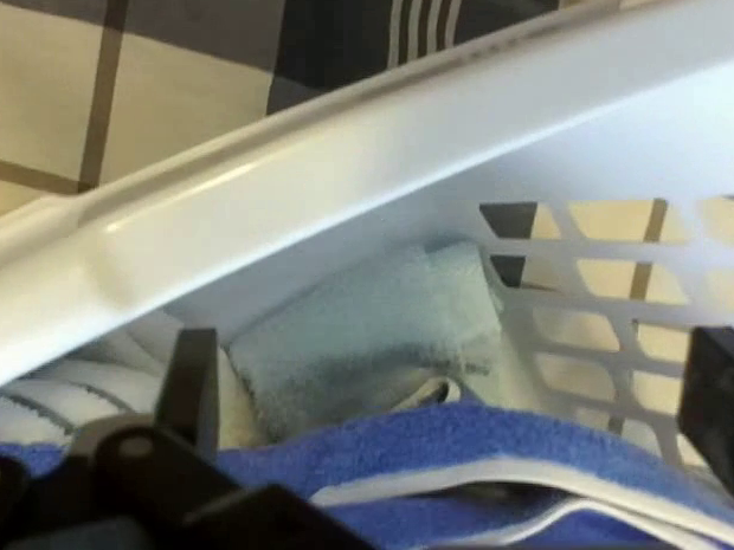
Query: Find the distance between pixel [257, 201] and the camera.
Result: Close to 17.0 centimetres.
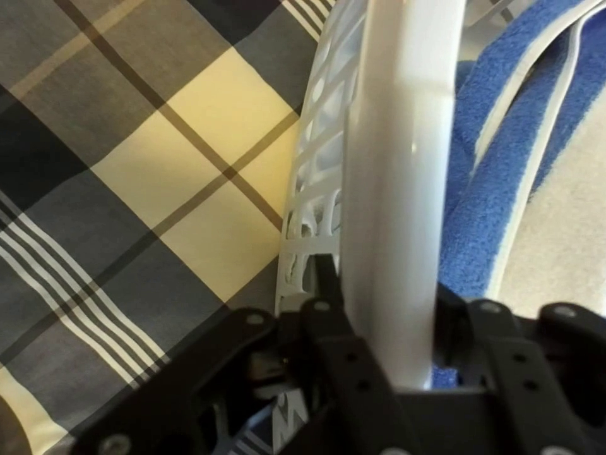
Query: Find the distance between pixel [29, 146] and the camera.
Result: Close to 35.3 centimetres.
